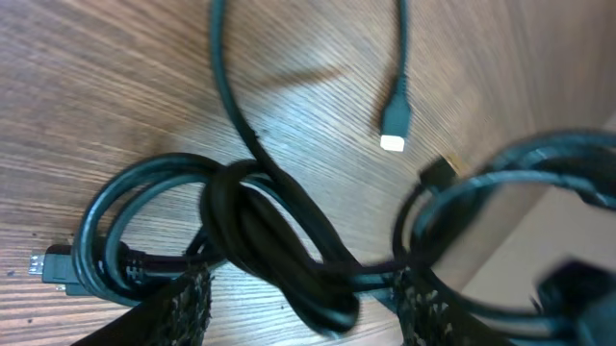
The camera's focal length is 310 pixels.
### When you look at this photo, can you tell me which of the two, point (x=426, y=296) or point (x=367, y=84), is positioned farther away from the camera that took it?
point (x=367, y=84)

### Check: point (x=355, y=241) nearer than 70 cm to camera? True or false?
true

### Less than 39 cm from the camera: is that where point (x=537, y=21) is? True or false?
true

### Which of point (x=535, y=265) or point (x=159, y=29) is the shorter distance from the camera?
point (x=159, y=29)

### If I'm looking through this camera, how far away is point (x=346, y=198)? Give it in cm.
26 cm

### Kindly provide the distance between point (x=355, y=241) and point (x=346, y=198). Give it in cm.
7 cm

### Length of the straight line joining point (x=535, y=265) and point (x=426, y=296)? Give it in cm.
74 cm

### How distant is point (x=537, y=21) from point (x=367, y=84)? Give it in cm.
20 cm

